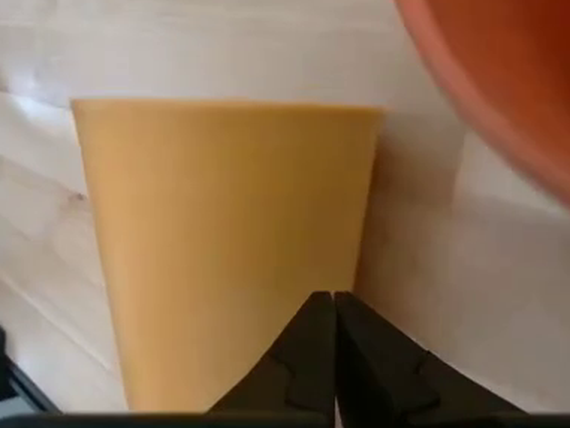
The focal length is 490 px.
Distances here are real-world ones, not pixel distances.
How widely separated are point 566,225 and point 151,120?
110 mm

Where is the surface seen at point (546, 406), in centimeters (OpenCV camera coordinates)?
(7.2, 5.3, 13.0)

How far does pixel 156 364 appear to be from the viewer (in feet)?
0.471

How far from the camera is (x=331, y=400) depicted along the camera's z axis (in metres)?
0.060

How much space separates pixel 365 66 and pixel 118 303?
0.109 meters

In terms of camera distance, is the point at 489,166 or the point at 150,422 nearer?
the point at 150,422

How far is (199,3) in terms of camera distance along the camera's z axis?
21.3 cm

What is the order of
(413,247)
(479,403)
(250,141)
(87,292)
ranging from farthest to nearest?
(87,292) → (413,247) → (250,141) → (479,403)

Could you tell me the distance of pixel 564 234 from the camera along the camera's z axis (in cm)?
12.6

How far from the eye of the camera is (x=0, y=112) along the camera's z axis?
0.354 meters

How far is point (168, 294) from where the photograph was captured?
0.441 feet

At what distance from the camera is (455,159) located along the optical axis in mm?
144

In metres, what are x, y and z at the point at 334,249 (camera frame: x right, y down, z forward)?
(0.015, 0.011, 0.146)

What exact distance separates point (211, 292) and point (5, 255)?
0.975 ft

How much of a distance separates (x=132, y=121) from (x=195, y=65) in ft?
0.340

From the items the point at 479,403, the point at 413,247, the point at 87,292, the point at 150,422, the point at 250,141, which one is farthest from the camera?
the point at 87,292

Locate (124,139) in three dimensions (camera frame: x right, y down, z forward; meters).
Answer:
(-0.041, -0.019, 0.124)

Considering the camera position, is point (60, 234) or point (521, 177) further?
point (60, 234)

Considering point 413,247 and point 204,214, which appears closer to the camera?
point 204,214

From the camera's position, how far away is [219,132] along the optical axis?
0.122 meters

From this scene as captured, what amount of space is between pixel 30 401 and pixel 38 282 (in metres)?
0.094

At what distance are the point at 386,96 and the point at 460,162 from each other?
0.033 meters

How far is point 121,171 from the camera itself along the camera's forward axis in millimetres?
128
